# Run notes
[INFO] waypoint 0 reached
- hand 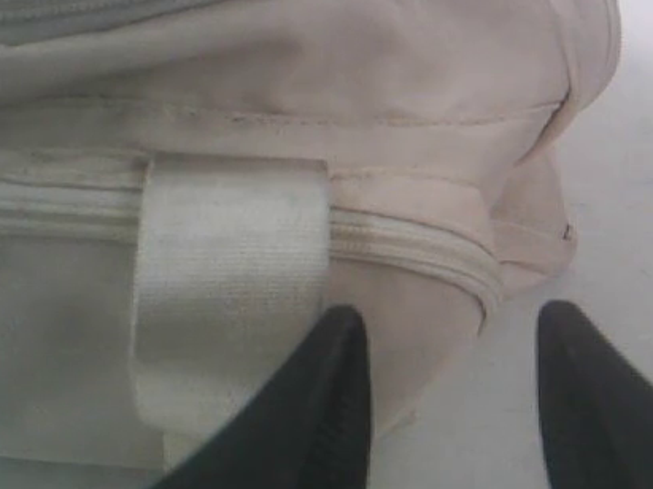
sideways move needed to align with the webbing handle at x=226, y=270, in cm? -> 4.7 cm left
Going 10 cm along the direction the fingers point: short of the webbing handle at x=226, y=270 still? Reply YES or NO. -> NO
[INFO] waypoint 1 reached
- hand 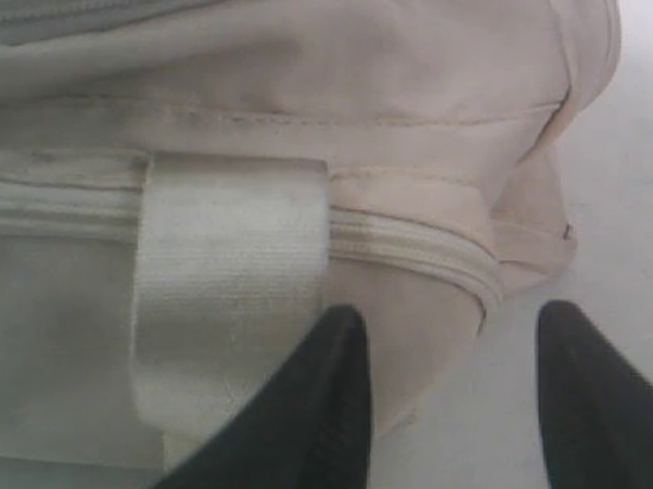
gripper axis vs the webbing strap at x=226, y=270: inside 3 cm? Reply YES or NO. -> NO
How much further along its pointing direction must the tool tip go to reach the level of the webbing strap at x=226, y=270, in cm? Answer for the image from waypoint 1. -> around 5.3 cm
